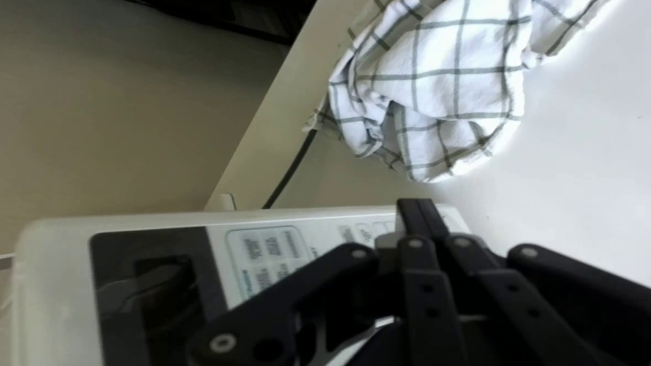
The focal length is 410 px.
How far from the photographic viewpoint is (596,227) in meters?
0.284

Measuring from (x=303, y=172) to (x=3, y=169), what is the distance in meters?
0.691

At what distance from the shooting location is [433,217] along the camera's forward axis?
5.86 inches

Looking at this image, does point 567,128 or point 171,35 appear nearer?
point 567,128

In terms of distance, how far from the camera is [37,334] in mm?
135

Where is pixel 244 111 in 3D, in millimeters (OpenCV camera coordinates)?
(-272, -241, 1378)

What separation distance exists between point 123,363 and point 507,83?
0.308 metres

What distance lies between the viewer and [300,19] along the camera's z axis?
183.5cm

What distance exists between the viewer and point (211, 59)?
148.8 centimetres

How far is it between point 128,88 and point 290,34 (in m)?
0.866

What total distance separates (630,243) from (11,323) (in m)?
0.336

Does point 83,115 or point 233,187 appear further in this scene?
point 83,115

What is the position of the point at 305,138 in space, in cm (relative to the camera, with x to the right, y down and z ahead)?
(-2.5, -5.7, 51.4)

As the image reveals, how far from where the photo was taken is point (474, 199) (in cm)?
35.8

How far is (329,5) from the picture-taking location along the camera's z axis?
51.2 cm

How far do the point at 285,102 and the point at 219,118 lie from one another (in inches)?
30.04

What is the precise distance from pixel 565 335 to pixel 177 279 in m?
0.145

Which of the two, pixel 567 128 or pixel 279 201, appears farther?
pixel 279 201

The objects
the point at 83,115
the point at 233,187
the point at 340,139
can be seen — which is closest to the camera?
the point at 340,139

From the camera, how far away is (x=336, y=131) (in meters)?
0.476

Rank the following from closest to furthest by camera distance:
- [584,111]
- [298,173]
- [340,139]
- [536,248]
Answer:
1. [536,248]
2. [584,111]
3. [340,139]
4. [298,173]

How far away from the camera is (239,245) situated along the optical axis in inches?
7.92

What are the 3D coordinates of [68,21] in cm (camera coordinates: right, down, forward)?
(-75.9, -47.7, 122.4)
